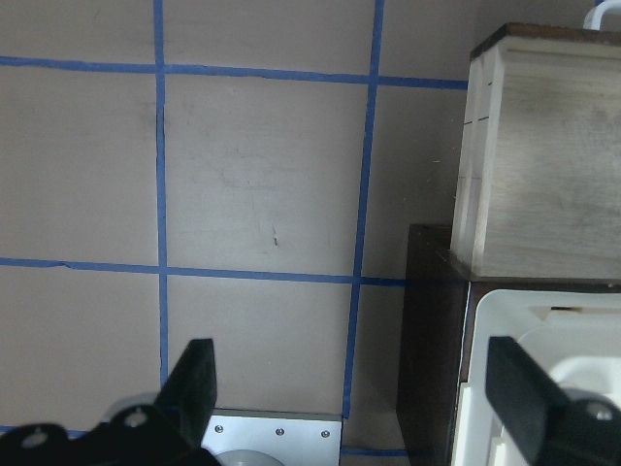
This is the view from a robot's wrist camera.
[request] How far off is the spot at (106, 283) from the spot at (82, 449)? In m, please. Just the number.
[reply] 0.509
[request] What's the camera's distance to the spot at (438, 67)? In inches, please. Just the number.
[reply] 20.0
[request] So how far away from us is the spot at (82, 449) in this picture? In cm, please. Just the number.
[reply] 9.7
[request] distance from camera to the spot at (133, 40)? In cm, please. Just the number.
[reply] 50.0
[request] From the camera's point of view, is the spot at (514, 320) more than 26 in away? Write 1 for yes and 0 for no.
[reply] 0
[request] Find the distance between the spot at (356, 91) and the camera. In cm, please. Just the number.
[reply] 51.2
